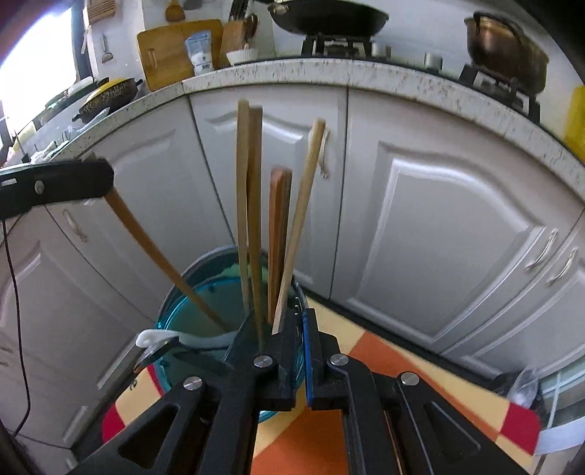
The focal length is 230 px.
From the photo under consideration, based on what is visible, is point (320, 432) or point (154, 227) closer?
point (320, 432)

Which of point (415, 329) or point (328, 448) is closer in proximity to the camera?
point (328, 448)

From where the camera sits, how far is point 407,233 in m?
0.400

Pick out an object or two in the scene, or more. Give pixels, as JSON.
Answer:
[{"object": "blue holder", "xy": [190, 303]}]

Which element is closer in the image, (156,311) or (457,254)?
(457,254)

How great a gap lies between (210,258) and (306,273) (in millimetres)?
602

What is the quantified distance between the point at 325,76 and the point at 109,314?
2.684ft

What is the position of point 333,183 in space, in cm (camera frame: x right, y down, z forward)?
(7.7, -15.1, 42.6)

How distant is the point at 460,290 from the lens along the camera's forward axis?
396 mm

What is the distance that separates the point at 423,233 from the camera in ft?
1.235

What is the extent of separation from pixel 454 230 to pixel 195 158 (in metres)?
0.690

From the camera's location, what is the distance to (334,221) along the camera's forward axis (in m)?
0.502

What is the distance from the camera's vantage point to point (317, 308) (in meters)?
0.281

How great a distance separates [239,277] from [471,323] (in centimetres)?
57.8

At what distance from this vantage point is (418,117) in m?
0.238

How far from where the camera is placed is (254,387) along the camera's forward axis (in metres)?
0.067

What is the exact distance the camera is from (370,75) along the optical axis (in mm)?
214

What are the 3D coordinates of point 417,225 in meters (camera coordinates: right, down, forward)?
(0.229, -0.062, 0.373)
